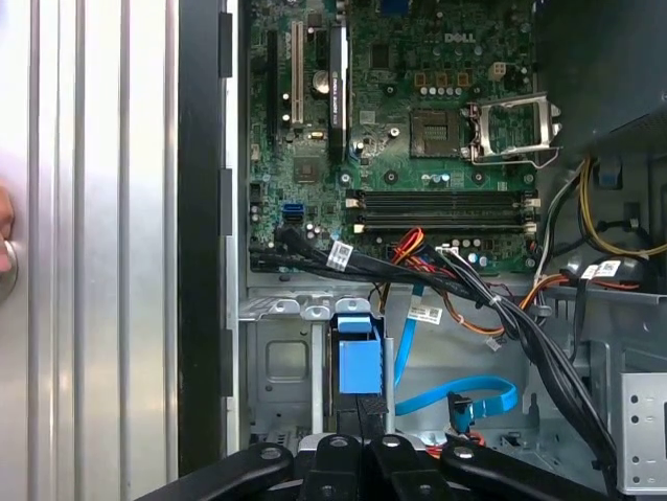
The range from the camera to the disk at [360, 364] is 8.2 inches.
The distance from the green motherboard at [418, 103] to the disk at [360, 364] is 9.6 inches.
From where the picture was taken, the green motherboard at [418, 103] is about 14.0 inches away.
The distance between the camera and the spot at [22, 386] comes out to 14.1 inches.
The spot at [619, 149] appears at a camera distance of 12.4 inches.
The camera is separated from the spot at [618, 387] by 8.2 inches.
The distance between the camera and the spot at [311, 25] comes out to 13.8 inches.
